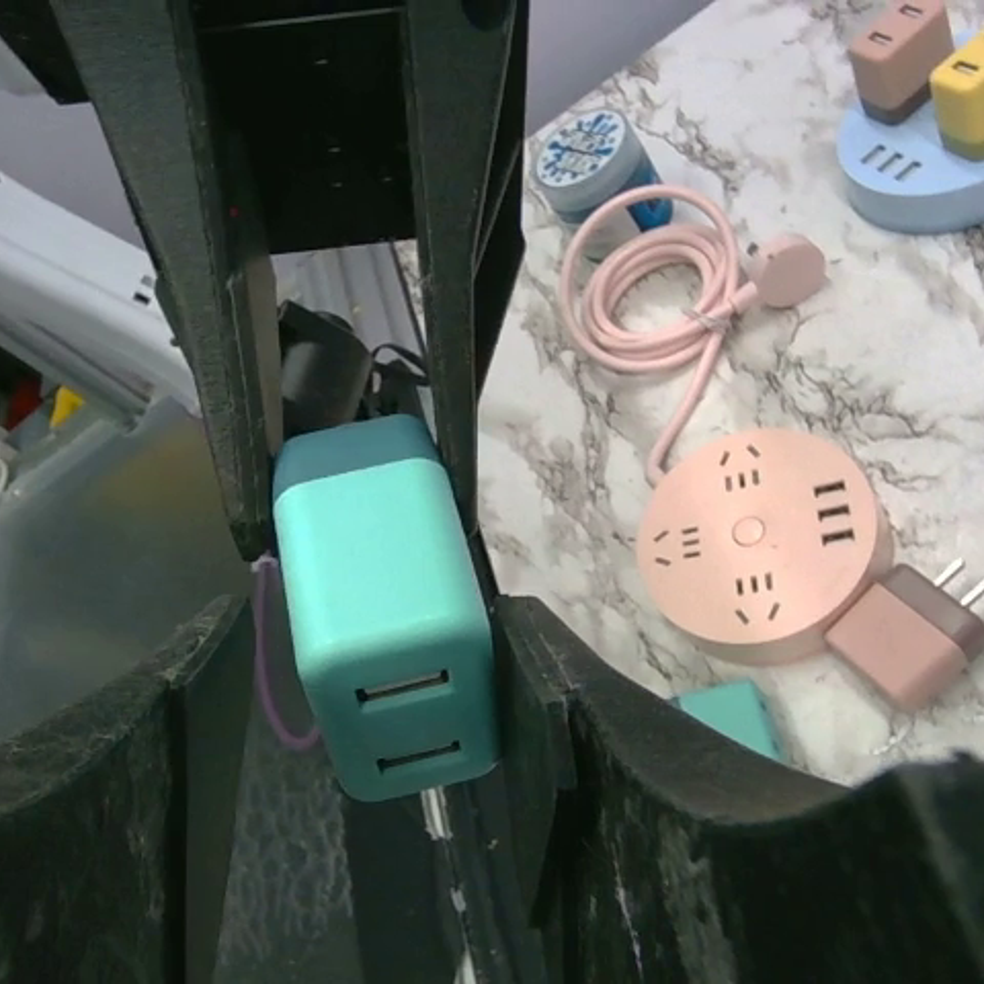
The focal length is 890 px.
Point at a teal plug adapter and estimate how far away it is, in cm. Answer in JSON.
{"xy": [388, 613], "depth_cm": 11.4}
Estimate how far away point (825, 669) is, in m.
0.384
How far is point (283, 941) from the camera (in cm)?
47.8
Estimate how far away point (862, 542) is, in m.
0.370
